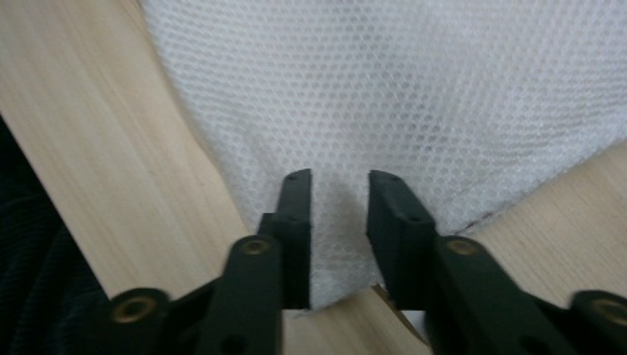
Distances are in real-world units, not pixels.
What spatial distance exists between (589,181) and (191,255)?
6.41 inches

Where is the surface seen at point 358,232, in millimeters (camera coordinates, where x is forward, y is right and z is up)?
(110, 16, -19)

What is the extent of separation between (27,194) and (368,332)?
0.20m

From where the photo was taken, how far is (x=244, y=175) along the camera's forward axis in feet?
0.38

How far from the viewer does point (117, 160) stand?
143 millimetres

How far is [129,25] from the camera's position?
0.15m

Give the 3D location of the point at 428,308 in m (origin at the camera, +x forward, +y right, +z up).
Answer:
(0.071, 0.026, -0.029)

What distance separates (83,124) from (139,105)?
2.8 cm

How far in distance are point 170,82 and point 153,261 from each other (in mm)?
79

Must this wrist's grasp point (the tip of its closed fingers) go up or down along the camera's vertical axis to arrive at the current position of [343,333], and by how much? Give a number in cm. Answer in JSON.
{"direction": "down", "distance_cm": 5.5}

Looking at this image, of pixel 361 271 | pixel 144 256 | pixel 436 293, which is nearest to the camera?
pixel 436 293

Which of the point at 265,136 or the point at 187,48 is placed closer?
the point at 265,136

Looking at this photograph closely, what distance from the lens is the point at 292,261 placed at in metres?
0.07

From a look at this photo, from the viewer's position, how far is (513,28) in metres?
0.13

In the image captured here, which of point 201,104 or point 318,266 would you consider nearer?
point 318,266

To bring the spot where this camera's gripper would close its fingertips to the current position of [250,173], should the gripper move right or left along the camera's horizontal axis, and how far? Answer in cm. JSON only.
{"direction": "left", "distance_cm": 3.1}

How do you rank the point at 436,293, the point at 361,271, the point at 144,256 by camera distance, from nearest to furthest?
the point at 436,293, the point at 361,271, the point at 144,256

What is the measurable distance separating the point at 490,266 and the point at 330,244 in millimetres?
56

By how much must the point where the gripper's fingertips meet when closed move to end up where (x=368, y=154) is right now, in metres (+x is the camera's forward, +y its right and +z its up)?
(0.000, 0.011, 0.014)

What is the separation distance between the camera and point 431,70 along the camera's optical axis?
0.13 metres

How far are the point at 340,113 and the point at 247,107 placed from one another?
37 millimetres

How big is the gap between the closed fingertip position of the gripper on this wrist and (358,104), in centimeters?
3.6

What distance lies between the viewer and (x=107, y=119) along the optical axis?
5.72 inches

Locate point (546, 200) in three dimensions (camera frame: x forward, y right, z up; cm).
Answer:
(12.6, 9.2, -0.9)

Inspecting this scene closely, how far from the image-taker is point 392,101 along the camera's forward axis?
4.89 inches

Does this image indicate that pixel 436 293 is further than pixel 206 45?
No

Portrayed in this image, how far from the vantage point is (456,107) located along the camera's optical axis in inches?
5.07
